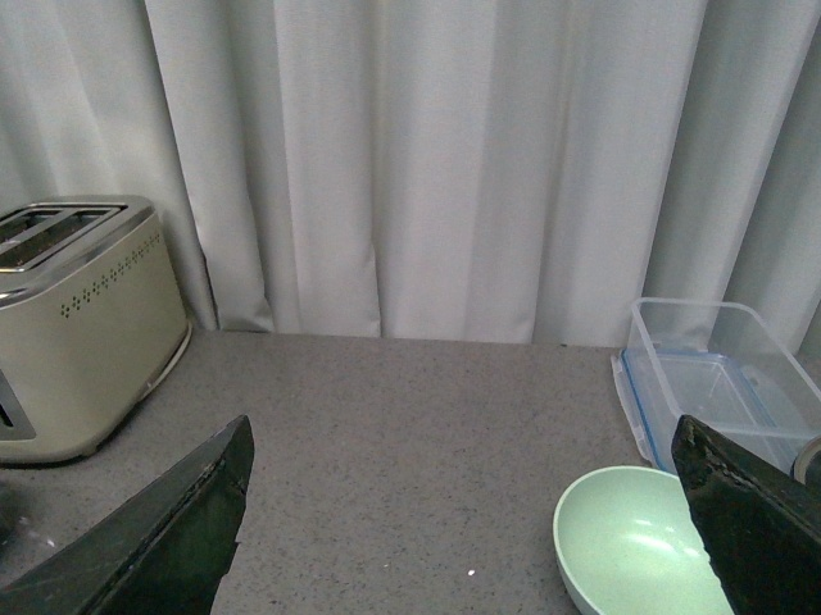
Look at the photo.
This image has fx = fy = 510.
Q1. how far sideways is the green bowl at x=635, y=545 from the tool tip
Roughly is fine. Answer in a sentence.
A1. The left-right offset of the green bowl at x=635, y=545 with respect to the end effector is 0.16 m to the right.

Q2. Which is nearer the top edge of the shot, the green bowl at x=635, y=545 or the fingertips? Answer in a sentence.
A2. The fingertips are closer to the top edge than the green bowl at x=635, y=545.

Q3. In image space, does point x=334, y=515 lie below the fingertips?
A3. Yes.

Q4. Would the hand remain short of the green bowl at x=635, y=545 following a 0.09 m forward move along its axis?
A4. Yes

